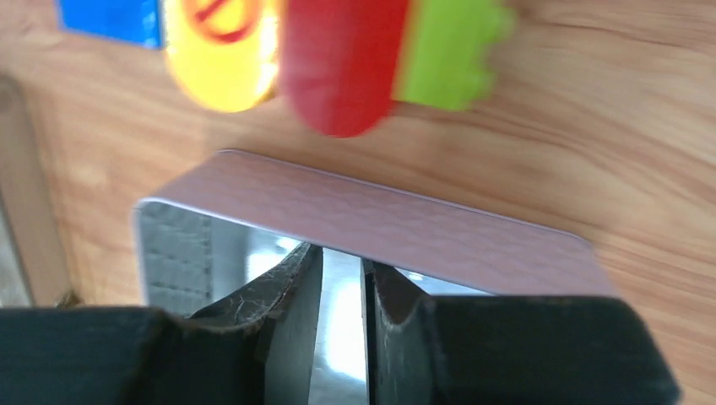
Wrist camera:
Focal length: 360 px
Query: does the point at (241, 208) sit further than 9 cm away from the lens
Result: yes
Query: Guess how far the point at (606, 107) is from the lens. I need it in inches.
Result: 4.8 in
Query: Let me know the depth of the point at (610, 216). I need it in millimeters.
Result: 138 mm
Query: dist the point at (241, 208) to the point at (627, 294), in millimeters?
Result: 159 mm
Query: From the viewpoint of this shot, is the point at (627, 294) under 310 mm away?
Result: yes
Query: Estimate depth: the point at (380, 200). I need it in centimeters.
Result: 14.4 cm
